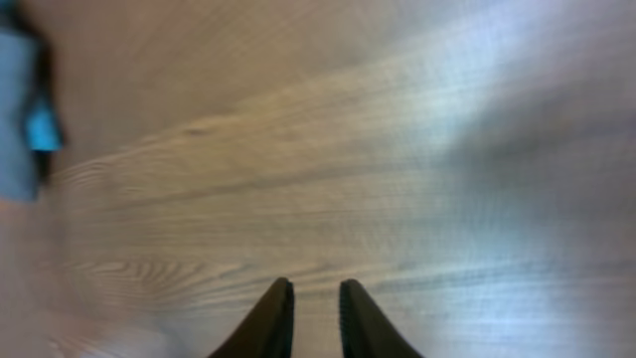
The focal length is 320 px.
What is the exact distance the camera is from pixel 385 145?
24.4cm

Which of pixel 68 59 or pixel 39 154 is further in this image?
pixel 39 154

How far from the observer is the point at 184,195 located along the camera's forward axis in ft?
1.24

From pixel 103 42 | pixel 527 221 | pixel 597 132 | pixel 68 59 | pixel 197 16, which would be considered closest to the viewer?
pixel 597 132

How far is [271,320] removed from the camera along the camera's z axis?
2.63 inches

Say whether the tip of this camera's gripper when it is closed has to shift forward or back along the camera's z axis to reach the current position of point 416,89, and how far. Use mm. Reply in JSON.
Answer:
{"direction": "forward", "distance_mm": 128}

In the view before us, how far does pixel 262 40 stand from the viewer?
0.27 metres

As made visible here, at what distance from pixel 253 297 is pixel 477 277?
0.783 ft

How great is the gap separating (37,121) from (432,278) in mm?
543

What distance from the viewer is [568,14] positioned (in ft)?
0.57

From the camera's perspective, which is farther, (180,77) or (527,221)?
(180,77)

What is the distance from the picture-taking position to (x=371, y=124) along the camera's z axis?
0.805ft

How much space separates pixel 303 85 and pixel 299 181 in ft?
0.28

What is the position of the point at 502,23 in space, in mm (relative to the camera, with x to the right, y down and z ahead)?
(111, -91, 189)

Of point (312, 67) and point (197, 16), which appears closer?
point (312, 67)

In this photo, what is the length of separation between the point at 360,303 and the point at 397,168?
0.596ft

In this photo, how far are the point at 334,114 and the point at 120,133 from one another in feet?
0.99

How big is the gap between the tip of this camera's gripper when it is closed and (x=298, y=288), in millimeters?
247

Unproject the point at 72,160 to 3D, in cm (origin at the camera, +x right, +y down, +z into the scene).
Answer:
(-37.2, -2.6, 48.8)

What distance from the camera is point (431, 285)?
257 millimetres

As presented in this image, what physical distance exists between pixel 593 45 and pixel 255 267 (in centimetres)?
32.7

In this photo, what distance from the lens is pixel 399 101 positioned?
0.23 meters

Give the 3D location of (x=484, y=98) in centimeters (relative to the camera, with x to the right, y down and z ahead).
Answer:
(10.8, -5.0, 20.4)

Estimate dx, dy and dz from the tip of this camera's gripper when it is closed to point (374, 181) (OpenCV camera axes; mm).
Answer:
(47, -32, 162)

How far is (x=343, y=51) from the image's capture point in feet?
0.79

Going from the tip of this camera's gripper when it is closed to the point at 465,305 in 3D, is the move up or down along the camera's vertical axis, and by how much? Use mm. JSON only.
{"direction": "down", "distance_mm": 64}

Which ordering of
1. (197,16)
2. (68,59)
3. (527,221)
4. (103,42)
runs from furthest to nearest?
(68,59) → (103,42) → (197,16) → (527,221)
